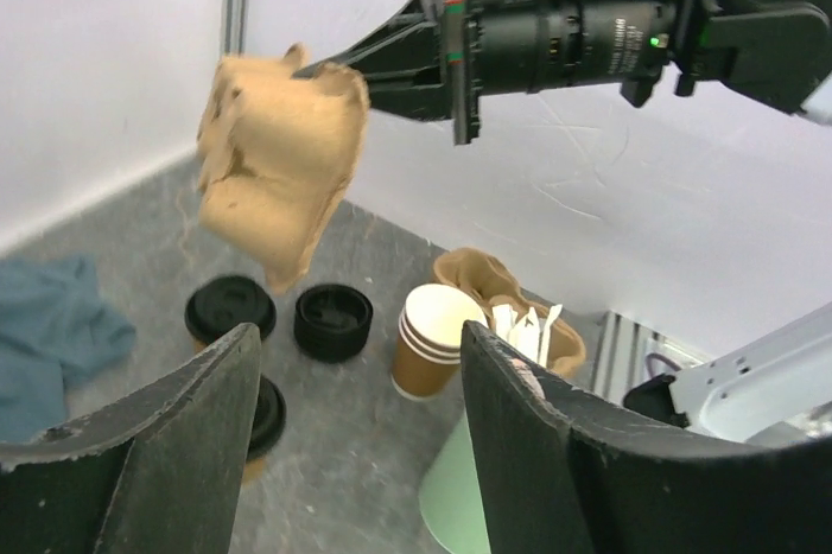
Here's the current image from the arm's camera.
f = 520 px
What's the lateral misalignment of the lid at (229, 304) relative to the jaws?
Looks like 5.1 inches left.

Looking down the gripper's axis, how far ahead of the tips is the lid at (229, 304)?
About 8.4 inches.

